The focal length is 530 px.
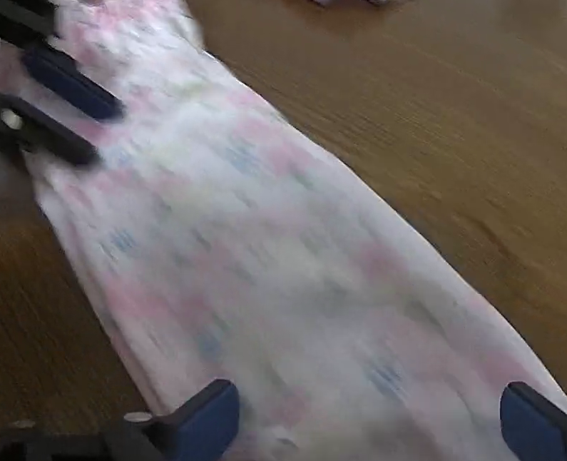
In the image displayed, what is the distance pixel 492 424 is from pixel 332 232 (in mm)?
94

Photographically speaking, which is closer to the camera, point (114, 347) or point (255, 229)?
point (114, 347)

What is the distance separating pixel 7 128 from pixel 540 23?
42.8cm

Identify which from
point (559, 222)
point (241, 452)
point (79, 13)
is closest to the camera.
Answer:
point (241, 452)

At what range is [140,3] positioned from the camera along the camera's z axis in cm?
31.5

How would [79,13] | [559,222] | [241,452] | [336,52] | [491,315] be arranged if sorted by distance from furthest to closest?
[336,52]
[79,13]
[559,222]
[491,315]
[241,452]

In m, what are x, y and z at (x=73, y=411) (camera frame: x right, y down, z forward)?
(-0.077, 0.062, 0.170)

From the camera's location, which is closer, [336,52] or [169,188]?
[169,188]

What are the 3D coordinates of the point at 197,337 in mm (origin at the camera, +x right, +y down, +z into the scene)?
(-32, 37, 185)

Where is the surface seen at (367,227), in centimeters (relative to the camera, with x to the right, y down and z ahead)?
(3.2, -0.1, 20.2)

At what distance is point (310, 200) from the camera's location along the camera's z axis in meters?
0.216

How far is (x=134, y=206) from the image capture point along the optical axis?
0.230 m

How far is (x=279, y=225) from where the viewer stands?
211mm

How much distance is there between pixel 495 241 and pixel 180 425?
169 millimetres

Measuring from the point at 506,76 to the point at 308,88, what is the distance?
0.455 ft

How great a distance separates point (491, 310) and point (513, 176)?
0.340 ft

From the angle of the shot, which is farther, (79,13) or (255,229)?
(79,13)

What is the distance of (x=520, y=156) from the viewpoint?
0.265 metres

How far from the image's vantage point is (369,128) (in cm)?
28.1

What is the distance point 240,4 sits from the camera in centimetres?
41.5

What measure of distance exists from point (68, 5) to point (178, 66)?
75 millimetres

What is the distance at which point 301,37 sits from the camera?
1.197 ft

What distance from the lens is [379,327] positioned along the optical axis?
0.588 ft
